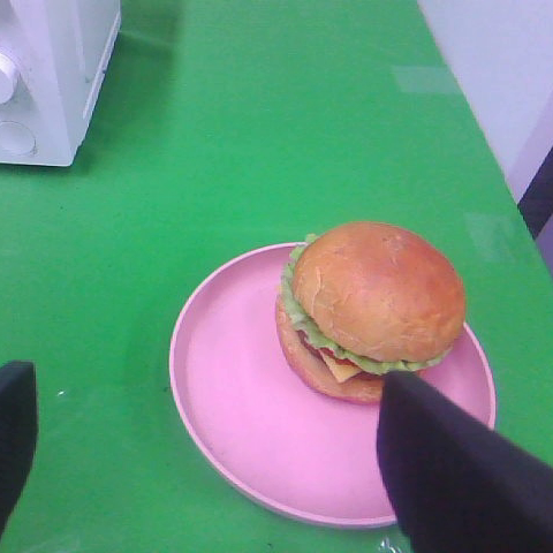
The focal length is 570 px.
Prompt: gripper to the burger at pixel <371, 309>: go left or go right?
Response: Right.

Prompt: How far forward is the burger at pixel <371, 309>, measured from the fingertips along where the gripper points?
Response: Around 192 millimeters.

